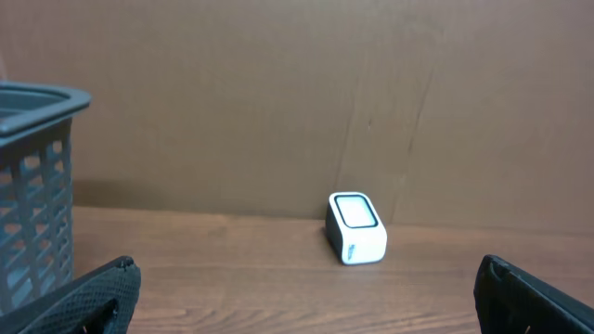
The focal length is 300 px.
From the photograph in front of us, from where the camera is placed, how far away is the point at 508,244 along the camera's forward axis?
68.3cm

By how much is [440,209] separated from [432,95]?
0.899 feet

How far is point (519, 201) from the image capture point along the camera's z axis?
71.8 centimetres

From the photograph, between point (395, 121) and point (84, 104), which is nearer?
point (84, 104)

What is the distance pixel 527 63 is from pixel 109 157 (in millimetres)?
859

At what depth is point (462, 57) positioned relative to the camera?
57.4 centimetres

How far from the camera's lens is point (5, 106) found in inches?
13.14

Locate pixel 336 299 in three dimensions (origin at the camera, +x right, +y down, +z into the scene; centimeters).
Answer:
(5.9, 20.5, 47.0)

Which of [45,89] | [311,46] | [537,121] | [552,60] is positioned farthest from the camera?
[537,121]

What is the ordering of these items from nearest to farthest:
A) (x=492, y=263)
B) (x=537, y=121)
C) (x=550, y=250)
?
(x=492, y=263) < (x=537, y=121) < (x=550, y=250)

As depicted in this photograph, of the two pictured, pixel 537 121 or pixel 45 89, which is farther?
pixel 537 121

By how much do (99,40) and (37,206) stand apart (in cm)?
37.3

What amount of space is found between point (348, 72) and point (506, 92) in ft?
1.087

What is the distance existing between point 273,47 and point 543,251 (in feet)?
2.410

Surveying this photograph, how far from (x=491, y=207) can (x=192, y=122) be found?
2.318 ft

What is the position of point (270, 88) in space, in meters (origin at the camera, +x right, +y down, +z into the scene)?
(-0.054, -0.151, 0.572)

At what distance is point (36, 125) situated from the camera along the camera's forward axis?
0.238m

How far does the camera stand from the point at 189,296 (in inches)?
17.33

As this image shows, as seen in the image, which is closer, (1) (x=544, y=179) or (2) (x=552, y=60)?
(2) (x=552, y=60)

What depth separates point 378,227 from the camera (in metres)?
0.558

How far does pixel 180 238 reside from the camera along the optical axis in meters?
0.559

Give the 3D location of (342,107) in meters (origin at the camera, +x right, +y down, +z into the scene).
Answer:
(0.085, -0.120, 0.594)

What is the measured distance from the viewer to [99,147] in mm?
602
